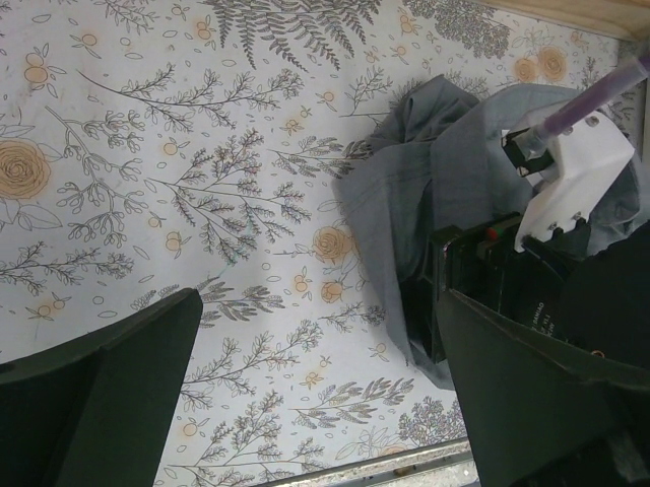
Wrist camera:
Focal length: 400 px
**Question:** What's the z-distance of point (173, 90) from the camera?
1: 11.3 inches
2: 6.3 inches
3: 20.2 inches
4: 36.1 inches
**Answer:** 1

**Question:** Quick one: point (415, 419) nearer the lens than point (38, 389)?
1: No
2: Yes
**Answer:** 1

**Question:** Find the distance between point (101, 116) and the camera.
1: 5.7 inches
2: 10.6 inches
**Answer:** 2

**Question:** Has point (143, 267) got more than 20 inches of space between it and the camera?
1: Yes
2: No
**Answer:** 2

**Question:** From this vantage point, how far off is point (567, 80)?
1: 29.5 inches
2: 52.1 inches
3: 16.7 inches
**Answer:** 3

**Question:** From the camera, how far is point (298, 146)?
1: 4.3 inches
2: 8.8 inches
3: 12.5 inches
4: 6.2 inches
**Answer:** 3

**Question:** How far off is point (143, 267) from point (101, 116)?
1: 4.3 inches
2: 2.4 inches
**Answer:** 1

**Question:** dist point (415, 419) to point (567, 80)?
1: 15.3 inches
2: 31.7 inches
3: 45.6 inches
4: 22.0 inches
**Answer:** 1

